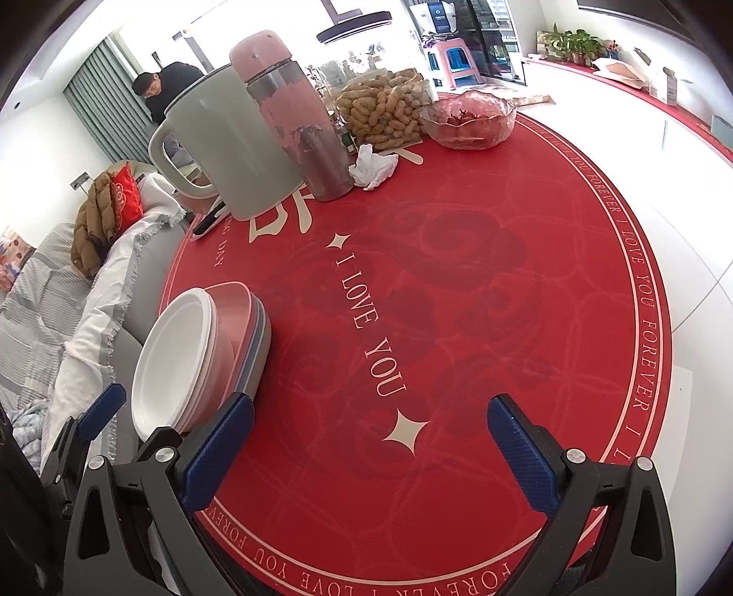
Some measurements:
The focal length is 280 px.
The camera sees the blue-grey plate near x=261, y=339 at a depth of 20.2 cm.
The camera sees the white bowls near x=172, y=362 at a depth of 20.1 cm.
The camera sees pixel x=511, y=486 at a depth of 12.4 cm.
